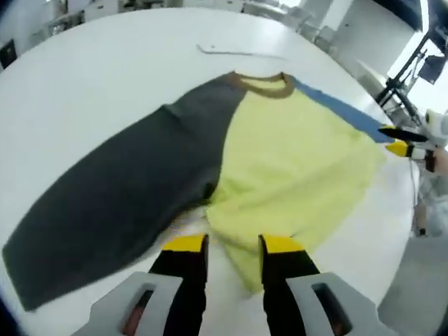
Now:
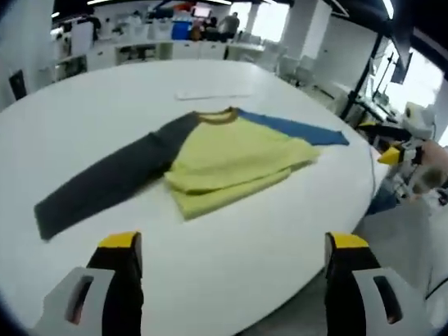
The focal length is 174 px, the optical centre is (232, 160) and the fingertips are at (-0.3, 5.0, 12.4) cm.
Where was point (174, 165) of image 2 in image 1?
[220, 187]
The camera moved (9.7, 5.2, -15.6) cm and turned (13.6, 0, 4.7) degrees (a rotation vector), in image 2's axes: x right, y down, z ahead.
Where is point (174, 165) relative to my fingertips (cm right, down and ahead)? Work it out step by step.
In image 1: (220, 187)
Lens distortion: small
Corrected for the turn = (220, 187) rotated by (-13.6, 0, -4.7) degrees = (223, 233)
Parallax in y = 233 − 165 = 68 px
Pixels from centre = 233 − 160 = 73 px
Depth = (focal length × move down − pixels from centre × move ahead) / parallax = (174 × 5.2 − 73 × (-15.6)) / 68 = (904.8 − (-1138.8)) / 68 = 2043.6 / 68 = 30.1 cm
Right of the camera ≈ -10.3 cm
Down from the camera ≈ 0.9 cm
From the fingertips = (right, down, depth) − fingertips = (-10.3, 0.9, 30.1) − (-0.3, 5.0, 12.4) = (-10.0, -4.1, 17.7) cm
Between the fingers? no
